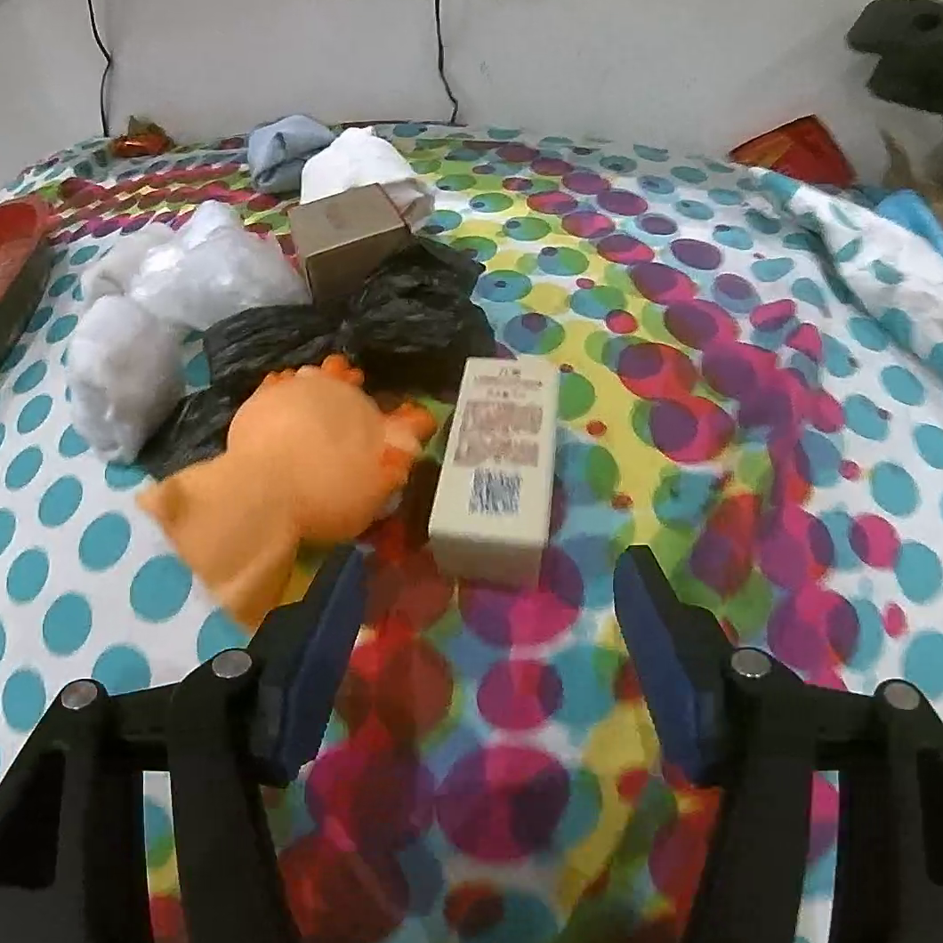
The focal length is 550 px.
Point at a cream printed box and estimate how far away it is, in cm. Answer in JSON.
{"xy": [500, 471], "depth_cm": 14.1}
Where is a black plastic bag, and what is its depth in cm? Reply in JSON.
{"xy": [366, 338], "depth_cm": 18.1}
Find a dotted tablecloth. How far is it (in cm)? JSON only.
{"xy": [45, 524], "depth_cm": 16.1}
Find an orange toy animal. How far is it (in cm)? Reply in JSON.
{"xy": [291, 471], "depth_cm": 13.1}
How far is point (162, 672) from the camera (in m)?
0.130
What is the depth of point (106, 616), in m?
0.140
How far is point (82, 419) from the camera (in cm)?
16.0
